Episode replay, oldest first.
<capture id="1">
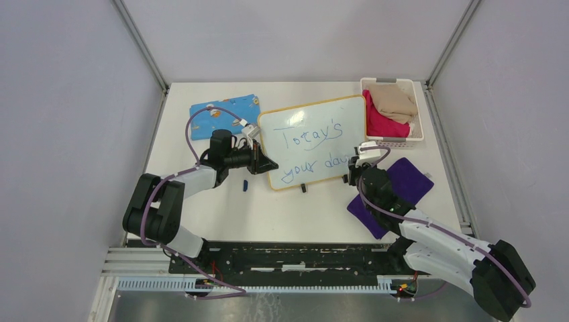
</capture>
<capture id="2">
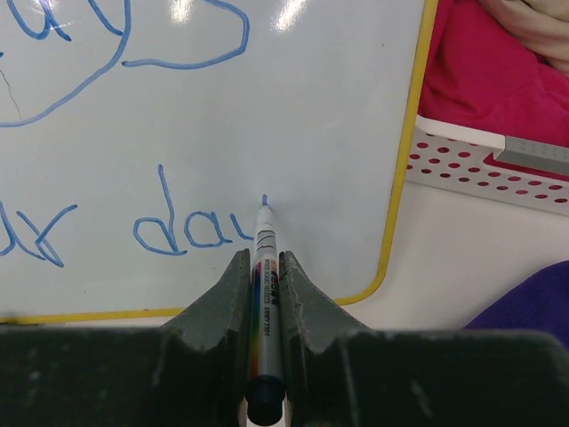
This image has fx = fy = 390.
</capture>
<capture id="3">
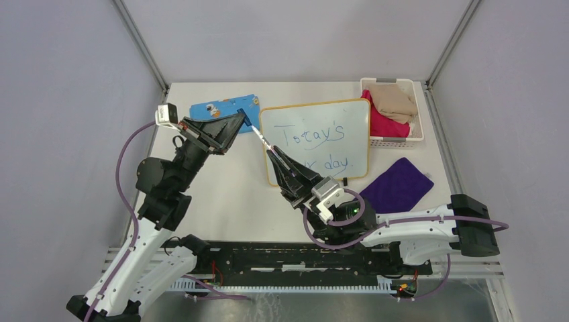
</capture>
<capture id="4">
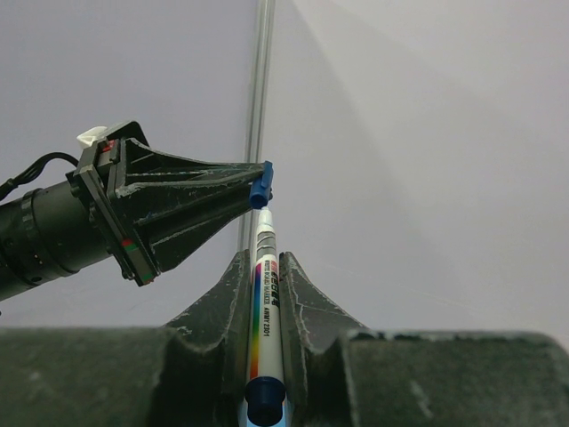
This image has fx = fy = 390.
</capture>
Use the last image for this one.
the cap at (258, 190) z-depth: 8.6 in.
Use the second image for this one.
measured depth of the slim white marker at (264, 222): 7.2 in.
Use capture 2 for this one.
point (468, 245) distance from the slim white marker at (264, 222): 7.5 in.
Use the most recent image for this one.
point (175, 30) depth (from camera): 28.8 in.
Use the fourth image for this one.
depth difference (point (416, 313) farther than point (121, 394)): 28.8 in.
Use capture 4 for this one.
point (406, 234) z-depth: 29.9 in.
